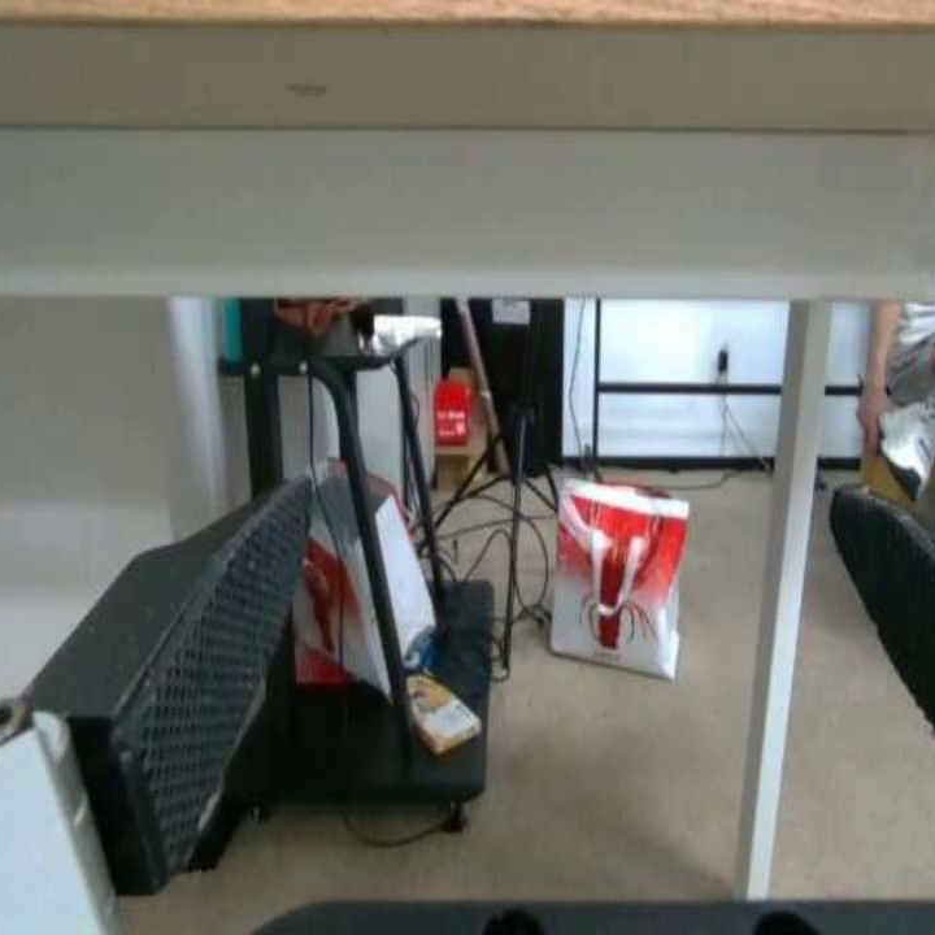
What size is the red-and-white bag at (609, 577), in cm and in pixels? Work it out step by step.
Physical size ≈ 28.1 cm
Opposite edges: (556, 574), (677, 583)
Size in the image = √((677 - 556)² + (583 - 574)²) = 121 px
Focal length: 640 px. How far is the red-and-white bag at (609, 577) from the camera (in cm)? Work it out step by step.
Depth = focal length × physical size / size in the image = 640 × 28.1 / 121 = 148.6 cm
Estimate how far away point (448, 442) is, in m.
2.57
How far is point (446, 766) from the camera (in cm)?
105.9
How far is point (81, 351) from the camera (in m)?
0.83
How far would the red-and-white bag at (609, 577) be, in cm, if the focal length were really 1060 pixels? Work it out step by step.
Depth = focal length × physical size / size in the image = 1060 × 28.1 / 121 = 246.2 cm
